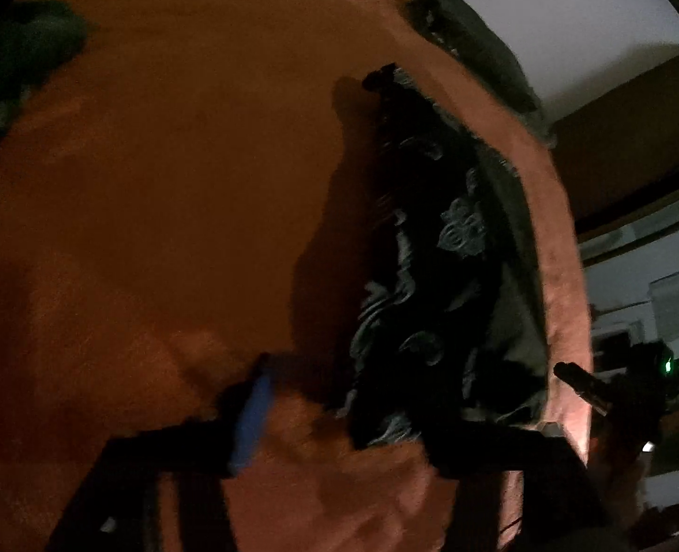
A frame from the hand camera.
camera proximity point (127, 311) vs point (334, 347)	point (127, 311)
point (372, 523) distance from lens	0.14 metres
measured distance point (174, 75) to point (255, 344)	0.21 metres
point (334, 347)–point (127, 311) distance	0.12 metres
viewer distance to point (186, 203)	0.15 metres
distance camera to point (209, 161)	0.16 metres
